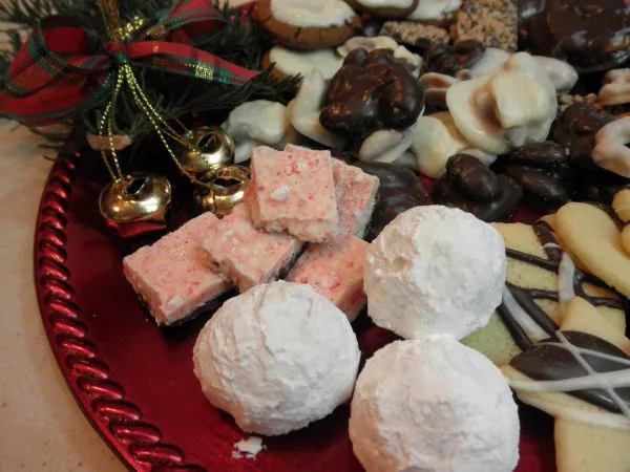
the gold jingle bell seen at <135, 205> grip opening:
2.1 cm.
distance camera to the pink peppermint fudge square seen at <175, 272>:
25.0 cm.
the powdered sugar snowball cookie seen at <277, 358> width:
3.8 cm.
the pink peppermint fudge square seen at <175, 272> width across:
2.5 cm.
